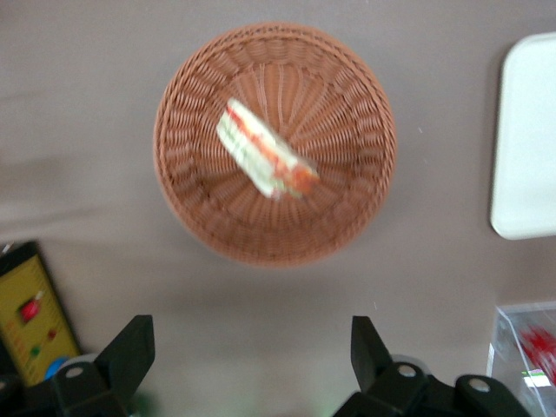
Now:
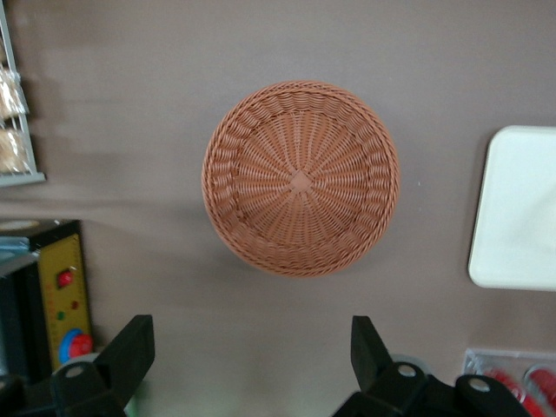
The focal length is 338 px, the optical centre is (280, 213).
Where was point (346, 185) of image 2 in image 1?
[331, 148]
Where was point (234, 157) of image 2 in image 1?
[192, 137]
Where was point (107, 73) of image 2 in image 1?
[15, 59]
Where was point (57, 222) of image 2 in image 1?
[5, 250]
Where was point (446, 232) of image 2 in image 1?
[460, 182]
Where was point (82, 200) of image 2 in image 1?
[31, 217]
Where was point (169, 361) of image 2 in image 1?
[173, 370]
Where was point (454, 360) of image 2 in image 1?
[483, 322]
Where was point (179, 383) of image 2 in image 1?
[188, 390]
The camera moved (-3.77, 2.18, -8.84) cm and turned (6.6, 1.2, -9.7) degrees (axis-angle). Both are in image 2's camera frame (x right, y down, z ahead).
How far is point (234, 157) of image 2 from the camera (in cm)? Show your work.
Match in image 1: (192, 137)
Lens distortion: small
With the camera's turn undone = (192, 137) rotated by (-6.6, -1.2, 9.7) degrees = (197, 163)
Parallax in x = 197 - 234 = -37 px
Pixels from centre = 197 - 280 = -83 px
Depth = (focal length · move right - pixels from centre · move ahead) / parallax = (338 · (-3.77) - (-83) · (-8.84)) / (-37) = (-1274.26 - 733.72) / (-37) = -2007.98 / (-37) = 54.3 cm
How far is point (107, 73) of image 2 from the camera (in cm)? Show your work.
Match in image 1: (15, 59)
Lens distortion: small
With the camera's turn undone = (15, 59) rotated by (-6.6, -1.2, 9.7) degrees = (43, 61)
Parallax in x = 43 - 107 = -64 px
Pixels from centre = 43 - 280 = -237 px
Depth = (focal length · move right - pixels from centre · move ahead) / parallax = (338 · (-3.77) - (-237) · (-8.84)) / (-64) = (-1274.26 - 2095.08) / (-64) = -3369.34 / (-64) = 52.6 cm
